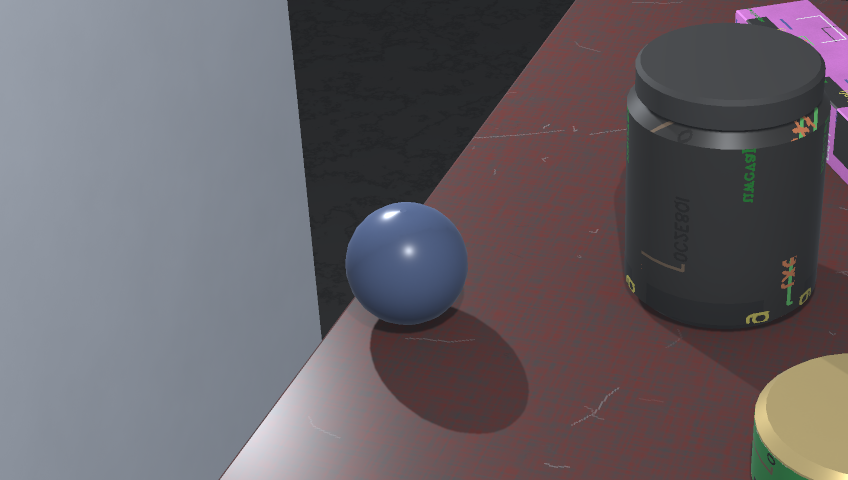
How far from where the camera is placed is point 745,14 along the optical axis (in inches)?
36.89

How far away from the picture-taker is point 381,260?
71.9cm

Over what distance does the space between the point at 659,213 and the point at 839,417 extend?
13.2 centimetres

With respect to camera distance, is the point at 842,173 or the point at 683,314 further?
the point at 842,173

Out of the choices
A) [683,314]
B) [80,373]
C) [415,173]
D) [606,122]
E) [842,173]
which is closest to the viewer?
[683,314]

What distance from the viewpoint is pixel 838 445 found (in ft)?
2.00

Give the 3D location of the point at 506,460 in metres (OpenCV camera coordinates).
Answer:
(0.033, 0.089, 0.666)

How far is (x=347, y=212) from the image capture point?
239.8 cm

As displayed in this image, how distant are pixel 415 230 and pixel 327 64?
83.85 inches

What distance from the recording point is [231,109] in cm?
114.0

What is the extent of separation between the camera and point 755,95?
0.68 meters

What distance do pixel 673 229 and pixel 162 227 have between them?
454mm

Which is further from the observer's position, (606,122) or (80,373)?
(80,373)

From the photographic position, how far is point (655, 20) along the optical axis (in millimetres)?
1020

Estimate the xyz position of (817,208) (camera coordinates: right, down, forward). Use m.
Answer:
(0.171, -0.014, 0.721)

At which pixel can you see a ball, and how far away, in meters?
(406, 263), 0.717 meters

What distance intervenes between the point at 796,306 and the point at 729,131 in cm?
9.9

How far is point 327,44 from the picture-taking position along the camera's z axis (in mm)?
2894
